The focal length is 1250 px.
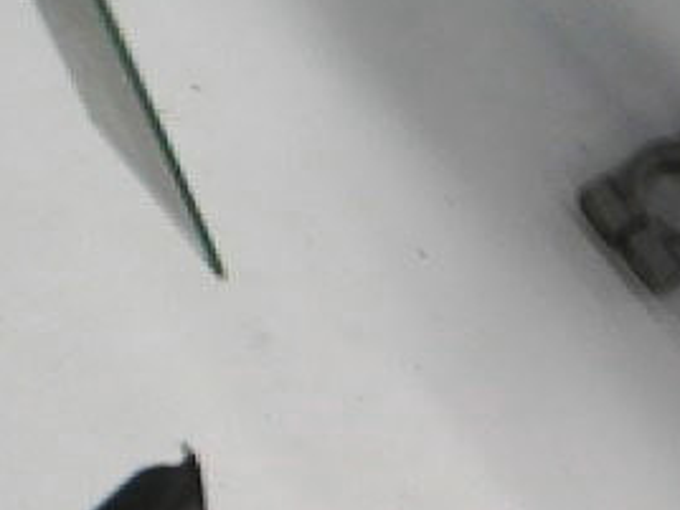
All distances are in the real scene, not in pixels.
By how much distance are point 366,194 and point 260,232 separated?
3.5 centimetres

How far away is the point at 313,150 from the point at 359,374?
75mm

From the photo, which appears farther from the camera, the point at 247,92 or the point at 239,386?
the point at 247,92

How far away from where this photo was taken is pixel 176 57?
418mm

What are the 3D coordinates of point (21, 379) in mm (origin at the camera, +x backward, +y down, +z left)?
(-380, 36, 91)

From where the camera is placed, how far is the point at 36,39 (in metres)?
0.42

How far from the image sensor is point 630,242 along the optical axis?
37.2 centimetres

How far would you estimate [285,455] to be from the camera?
0.37m

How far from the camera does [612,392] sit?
1.209 feet

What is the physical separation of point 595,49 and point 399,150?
0.08 meters

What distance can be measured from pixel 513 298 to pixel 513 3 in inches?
4.19

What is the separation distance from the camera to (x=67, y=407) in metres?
0.38

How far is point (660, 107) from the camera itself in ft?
1.32

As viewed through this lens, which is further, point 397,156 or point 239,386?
point 397,156

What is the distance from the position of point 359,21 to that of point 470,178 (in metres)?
0.07

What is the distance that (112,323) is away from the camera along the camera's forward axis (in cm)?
38.5

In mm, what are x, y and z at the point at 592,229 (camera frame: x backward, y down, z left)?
(-388, -8, -79)

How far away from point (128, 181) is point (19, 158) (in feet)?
0.11

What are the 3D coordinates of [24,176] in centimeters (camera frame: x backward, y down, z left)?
(-40.4, -2.5, 9.7)

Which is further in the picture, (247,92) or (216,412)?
(247,92)

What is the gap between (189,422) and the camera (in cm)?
37.3
